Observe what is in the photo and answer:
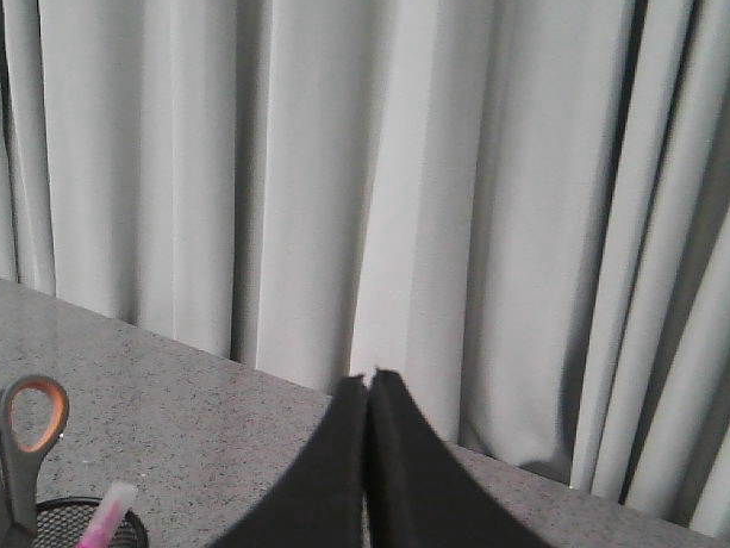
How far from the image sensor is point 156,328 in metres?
0.78

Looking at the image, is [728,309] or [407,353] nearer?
[728,309]

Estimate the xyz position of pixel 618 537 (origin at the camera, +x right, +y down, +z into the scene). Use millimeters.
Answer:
(222, 230, 516)

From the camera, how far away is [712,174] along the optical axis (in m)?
0.48

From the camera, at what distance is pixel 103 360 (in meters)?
0.66

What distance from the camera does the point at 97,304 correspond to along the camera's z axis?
2.513ft

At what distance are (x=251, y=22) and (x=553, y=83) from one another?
313mm

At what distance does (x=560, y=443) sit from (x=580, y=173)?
0.922ft

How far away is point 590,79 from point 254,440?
445 mm

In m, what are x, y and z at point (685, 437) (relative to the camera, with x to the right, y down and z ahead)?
(0.296, 0.151, 0.542)

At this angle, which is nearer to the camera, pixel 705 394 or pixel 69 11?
pixel 705 394

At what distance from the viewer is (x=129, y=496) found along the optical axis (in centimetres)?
34.9

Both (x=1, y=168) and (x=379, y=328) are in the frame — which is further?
(x=1, y=168)

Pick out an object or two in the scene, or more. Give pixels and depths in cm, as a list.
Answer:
- bin (55,527): 35.0 cm

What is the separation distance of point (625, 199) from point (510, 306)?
0.502ft

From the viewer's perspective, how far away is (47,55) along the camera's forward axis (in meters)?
0.68

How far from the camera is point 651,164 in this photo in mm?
476

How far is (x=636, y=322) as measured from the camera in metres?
0.53
